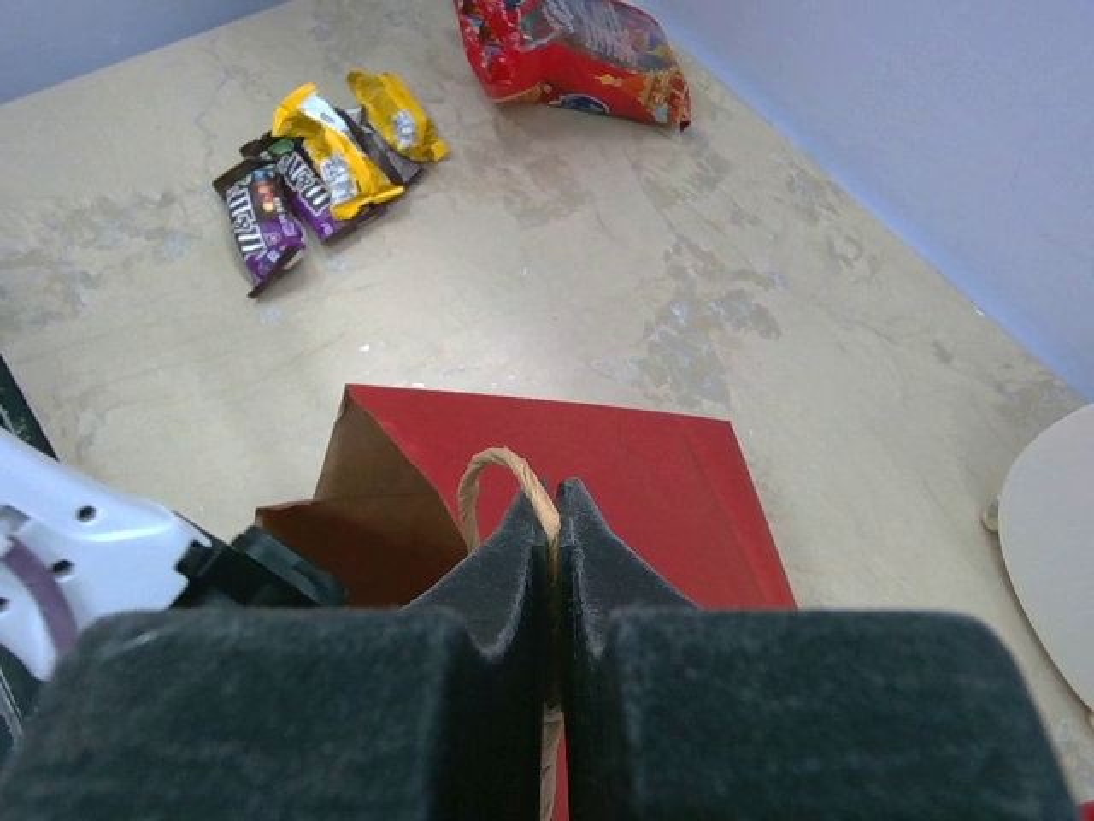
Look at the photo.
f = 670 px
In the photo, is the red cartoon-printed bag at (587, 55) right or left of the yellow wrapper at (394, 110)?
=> Right
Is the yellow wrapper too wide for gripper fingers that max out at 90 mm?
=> No
